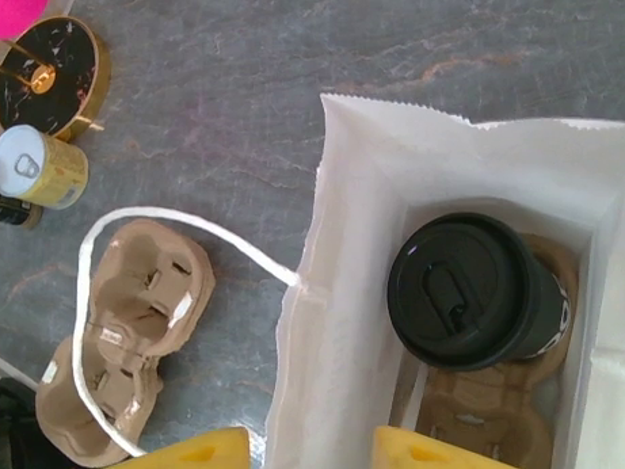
Does the white paper bag near (346, 204) fall at a range of less than 90 mm from the camera? (Y/N)
N
Does point (285, 119) fall at a range of less than 700 mm from the camera? (Y/N)
Y
Does point (61, 151) fall at a range of less than 380 mm from the camera? (Y/N)
N
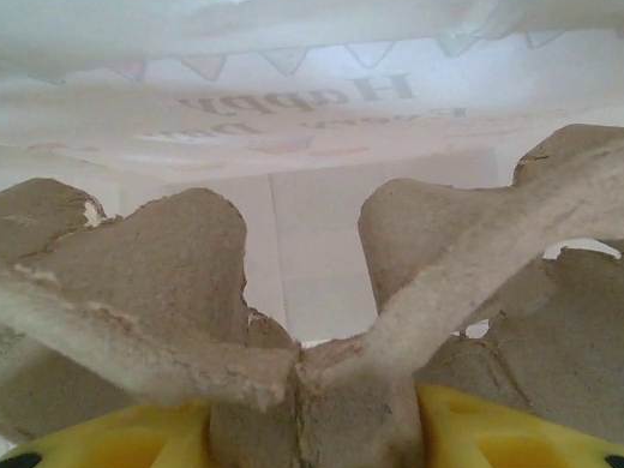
Does point (415, 457) fall at a range of less than 110 mm from the camera? (Y/N)
Y
Does point (510, 447) fall at a range of less than 40 mm from the camera? (Y/N)
N
Does point (397, 243) fall at a range of less than 38 mm from the camera? (Y/N)
N
